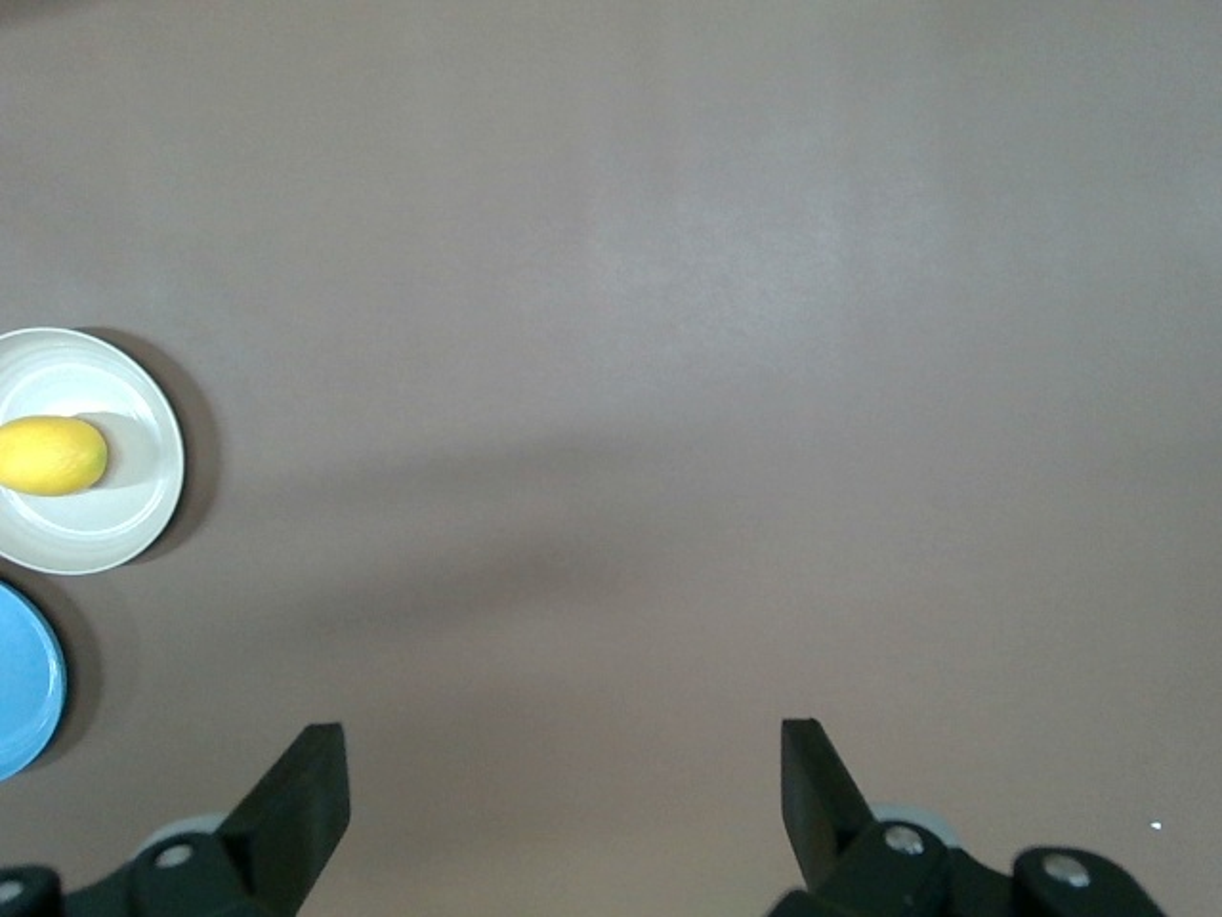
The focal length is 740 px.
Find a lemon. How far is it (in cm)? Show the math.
Position in the image: (50, 455)
Edge pixels: (55, 417), (55, 495)
Span in the image = 495 - 417 = 78 px
Actual span: about 5.9 cm
Depth = focal length * actual span / span in the image = 740 * 5.9 / 78 = 56.0 cm
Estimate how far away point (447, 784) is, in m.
0.632
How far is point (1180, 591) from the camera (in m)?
0.599
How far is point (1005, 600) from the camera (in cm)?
60.3
